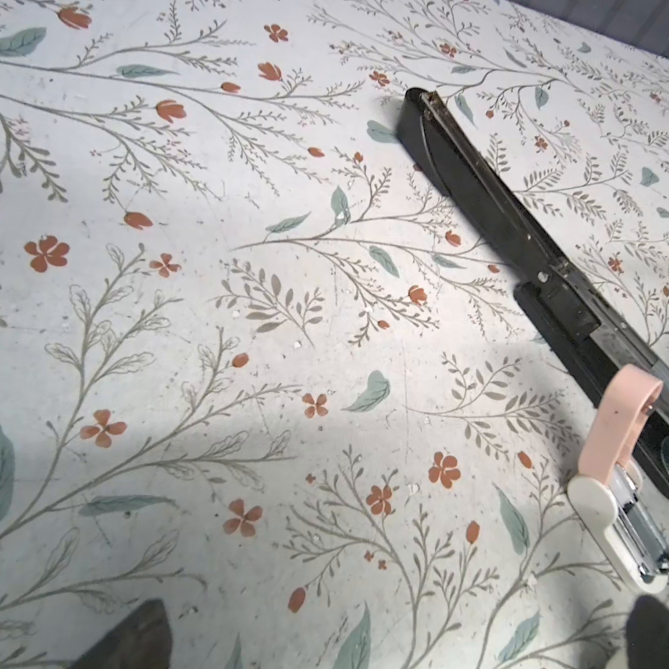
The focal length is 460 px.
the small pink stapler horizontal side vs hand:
Right
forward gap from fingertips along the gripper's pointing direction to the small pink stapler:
11.0 cm
